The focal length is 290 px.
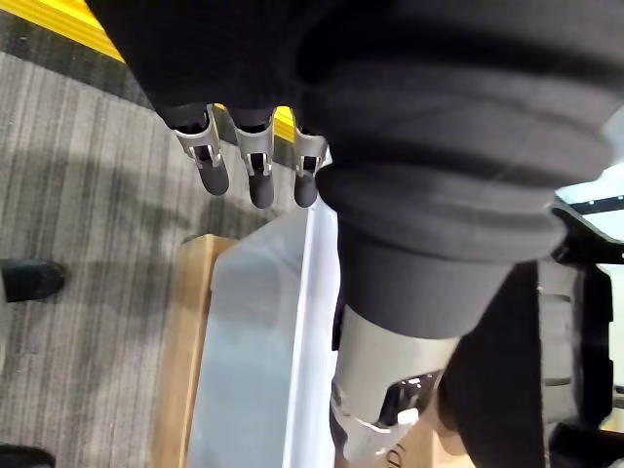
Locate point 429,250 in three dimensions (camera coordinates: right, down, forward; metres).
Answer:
(0.022, 0.001, 0.057)

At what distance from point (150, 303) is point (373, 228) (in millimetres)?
620

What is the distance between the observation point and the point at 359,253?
2.69 inches

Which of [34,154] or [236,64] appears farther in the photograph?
[34,154]

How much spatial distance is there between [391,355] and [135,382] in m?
0.63

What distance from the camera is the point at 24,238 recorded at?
0.47 metres

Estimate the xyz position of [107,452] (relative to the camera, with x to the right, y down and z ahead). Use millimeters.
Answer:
(-367, 362, 510)

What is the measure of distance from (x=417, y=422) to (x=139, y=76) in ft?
0.66

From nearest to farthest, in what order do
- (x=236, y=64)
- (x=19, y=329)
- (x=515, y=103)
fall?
(x=515, y=103), (x=236, y=64), (x=19, y=329)

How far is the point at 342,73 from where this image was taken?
0.05 meters

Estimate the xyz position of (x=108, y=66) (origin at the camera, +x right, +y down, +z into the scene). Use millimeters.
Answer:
(-399, -339, 556)

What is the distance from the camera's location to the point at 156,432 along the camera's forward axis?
0.56m

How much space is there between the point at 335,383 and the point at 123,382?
1.970ft

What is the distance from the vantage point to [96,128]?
1.768ft

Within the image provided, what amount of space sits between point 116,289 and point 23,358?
0.16 metres

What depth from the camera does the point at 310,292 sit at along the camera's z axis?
23.3cm

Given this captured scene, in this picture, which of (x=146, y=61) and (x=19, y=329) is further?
(x=19, y=329)

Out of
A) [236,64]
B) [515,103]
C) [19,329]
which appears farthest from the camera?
[19,329]

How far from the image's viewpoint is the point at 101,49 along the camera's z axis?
1.440ft

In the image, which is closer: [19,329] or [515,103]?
[515,103]

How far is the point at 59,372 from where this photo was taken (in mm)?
483

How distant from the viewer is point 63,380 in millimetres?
485

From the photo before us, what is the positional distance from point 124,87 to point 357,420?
0.71 meters
